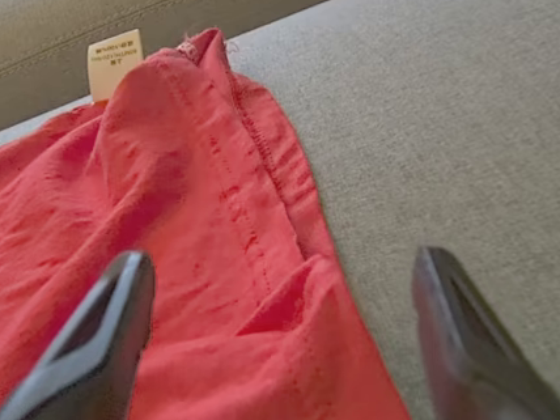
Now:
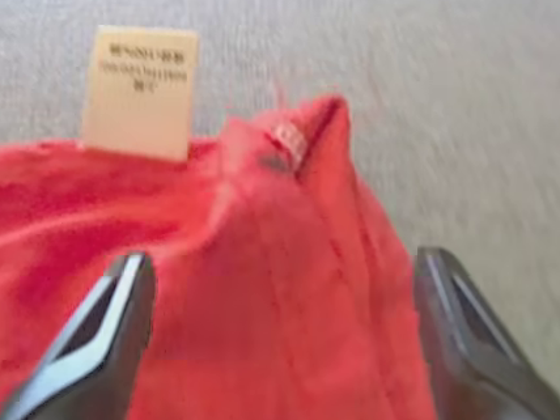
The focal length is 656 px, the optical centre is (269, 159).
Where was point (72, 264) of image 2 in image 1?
hidden
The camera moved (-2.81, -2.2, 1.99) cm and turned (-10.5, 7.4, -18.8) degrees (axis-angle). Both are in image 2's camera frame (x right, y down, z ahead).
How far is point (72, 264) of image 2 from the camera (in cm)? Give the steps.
Match in image 1: hidden, so can't triangulate
Estimated depth ~ 14.9 cm
